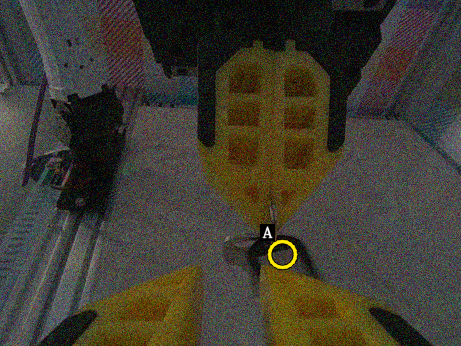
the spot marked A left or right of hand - Right.
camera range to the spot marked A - 0.10 m.
